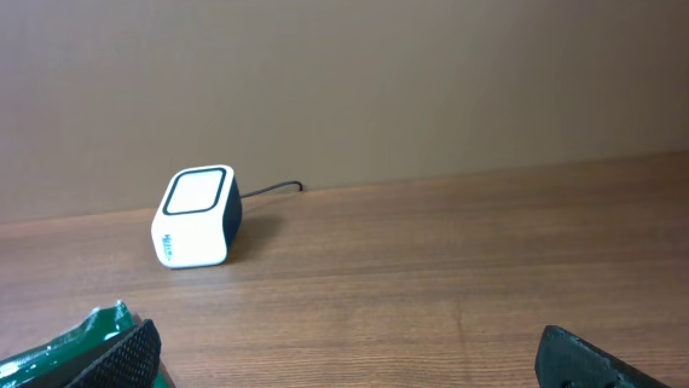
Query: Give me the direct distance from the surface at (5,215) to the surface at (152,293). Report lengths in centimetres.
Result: 46.3 centimetres
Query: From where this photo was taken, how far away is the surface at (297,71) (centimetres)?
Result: 56.1 centimetres
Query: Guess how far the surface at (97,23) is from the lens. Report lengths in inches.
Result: 21.4 inches
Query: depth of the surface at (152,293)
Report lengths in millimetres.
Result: 441 millimetres
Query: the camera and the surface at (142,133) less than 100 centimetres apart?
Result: yes
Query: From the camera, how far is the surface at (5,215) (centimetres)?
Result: 69.1 centimetres
